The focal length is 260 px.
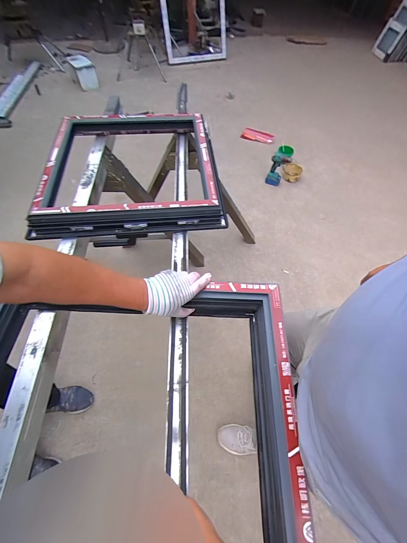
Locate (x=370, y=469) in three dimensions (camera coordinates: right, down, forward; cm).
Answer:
(13.0, 15.3, 19.8)

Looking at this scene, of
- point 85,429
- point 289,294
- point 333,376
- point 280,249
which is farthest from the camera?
point 280,249

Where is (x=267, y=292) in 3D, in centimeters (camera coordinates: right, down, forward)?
(14.9, 5.0, 60.0)

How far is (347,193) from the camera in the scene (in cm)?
206.5

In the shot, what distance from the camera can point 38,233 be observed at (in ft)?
2.42

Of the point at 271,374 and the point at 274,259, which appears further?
the point at 274,259

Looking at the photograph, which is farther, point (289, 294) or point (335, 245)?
point (335, 245)

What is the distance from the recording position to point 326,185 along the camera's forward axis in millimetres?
2093

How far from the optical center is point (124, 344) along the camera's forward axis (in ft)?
4.43

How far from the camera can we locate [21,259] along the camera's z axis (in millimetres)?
370

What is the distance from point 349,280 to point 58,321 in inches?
61.42

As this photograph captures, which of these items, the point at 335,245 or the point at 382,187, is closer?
the point at 335,245

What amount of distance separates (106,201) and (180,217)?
115.3cm

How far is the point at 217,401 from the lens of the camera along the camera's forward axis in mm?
1221

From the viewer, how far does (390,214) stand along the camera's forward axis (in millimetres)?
1948

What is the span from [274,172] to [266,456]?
194.9 centimetres

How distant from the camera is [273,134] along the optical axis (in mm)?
2424

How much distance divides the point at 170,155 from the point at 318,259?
114.2cm

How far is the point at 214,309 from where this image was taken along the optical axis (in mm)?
623

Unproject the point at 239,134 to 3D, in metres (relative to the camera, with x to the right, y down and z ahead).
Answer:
(0.335, -1.260, 2.360)

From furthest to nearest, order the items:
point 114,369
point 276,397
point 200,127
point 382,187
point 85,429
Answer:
point 382,187 > point 114,369 > point 85,429 > point 200,127 > point 276,397

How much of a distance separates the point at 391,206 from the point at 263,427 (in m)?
2.16

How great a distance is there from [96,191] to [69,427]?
3.353 feet
